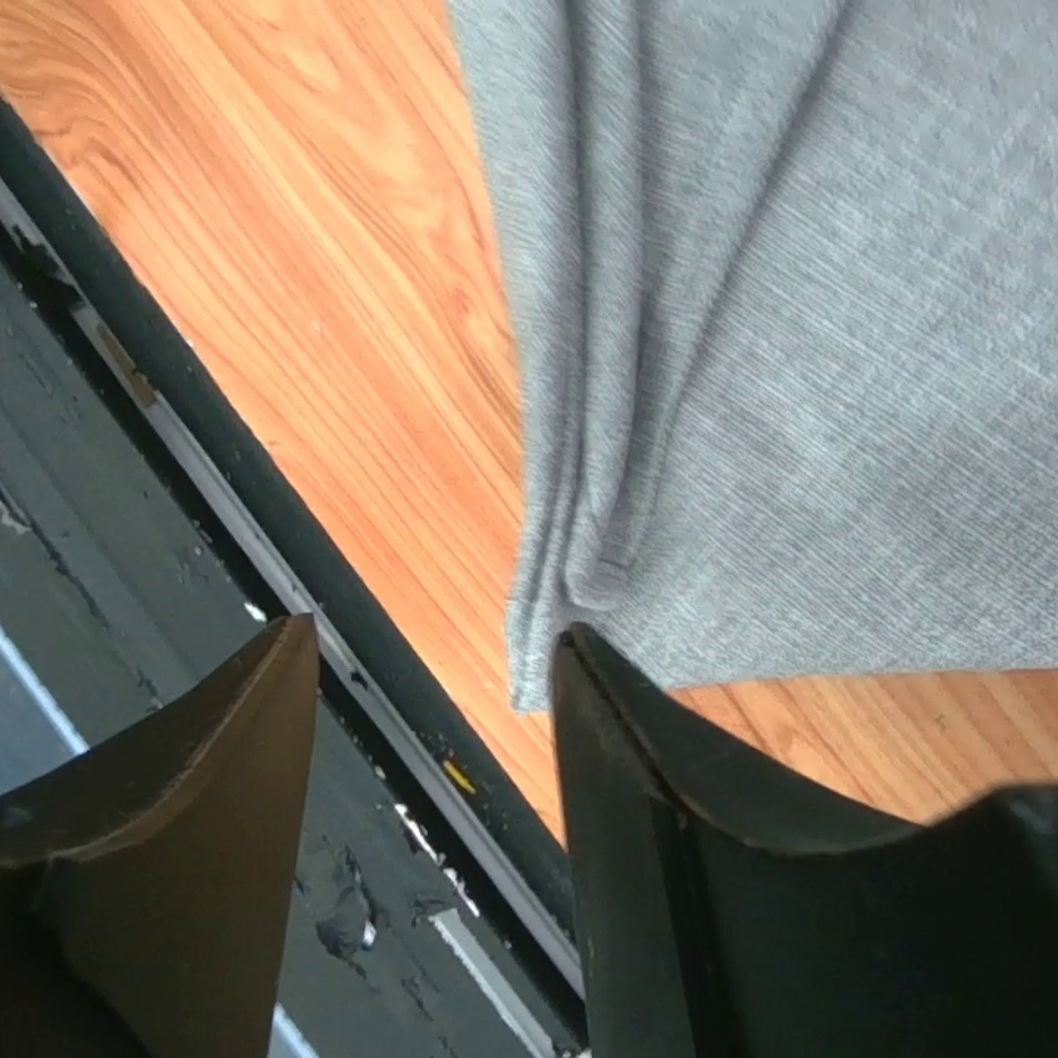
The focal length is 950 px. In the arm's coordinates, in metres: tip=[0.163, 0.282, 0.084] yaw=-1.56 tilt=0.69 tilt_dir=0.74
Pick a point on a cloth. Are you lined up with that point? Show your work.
Cloth: at (945, 259)
Spot straight below the gripper: (559, 523)
Gap right in the image ≈ 0.062 m
Gap up in the image ≈ 0.053 m
Image right, in the arm's axes = (cos(yaw), sin(yaw)) = (cos(-1.56), sin(-1.56)) = (0.011, -1.000)
Image up, in the arm's axes = (-sin(yaw), cos(yaw)) = (1.000, 0.011)
Move = gap right × image right + gap up × image up = 0.062 × (0.011, -1.000) + 0.053 × (1.000, 0.011) = (0.054, -0.061) m
New position = tip + move = (0.163, 0.282) + (0.054, -0.061) = (0.217, 0.221) m
Length of the move = √(0.054² + (-0.061)²) = 0.081 m
Lined up (within 0.02 m)? 0.081 ≥ 0.02, so no
